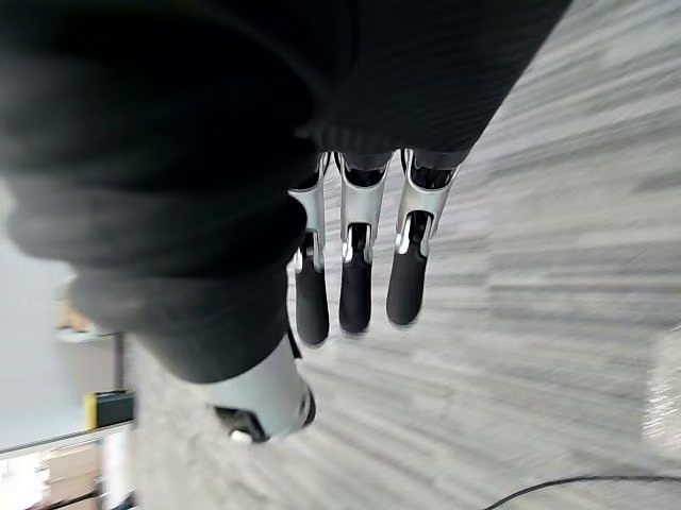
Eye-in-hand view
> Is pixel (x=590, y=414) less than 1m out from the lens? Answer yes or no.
yes
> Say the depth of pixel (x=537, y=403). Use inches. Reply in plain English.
Measured from the camera, pixel (x=537, y=403) is 25.0in away.
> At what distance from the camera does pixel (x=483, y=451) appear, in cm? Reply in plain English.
The distance from the camera to pixel (x=483, y=451) is 72.7cm.
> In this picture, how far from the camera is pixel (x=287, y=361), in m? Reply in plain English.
Along the camera's viewing axis, pixel (x=287, y=361) is 0.091m out.
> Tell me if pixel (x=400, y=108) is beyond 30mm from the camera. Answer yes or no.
yes
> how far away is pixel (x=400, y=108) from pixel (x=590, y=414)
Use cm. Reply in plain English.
The 3D distance between pixel (x=590, y=414) and pixel (x=400, y=108) comes to 72.9cm.
